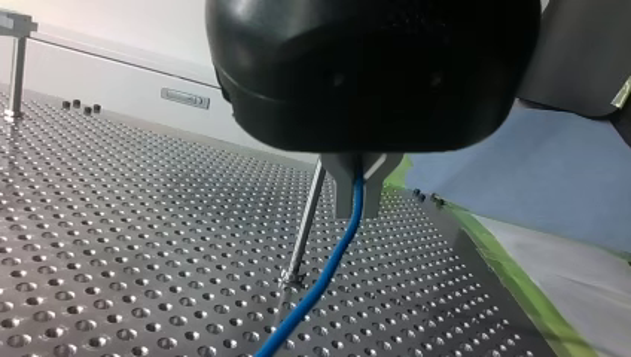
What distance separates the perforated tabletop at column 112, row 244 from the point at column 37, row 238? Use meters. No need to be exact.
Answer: around 0.04 m
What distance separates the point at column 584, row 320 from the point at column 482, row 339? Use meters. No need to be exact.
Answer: around 0.15 m
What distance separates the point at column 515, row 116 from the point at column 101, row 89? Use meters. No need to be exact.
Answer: around 1.01 m
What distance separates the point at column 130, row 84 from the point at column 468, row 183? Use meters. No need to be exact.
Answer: around 0.82 m
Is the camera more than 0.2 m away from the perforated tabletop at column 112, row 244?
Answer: yep
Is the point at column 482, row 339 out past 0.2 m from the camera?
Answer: yep
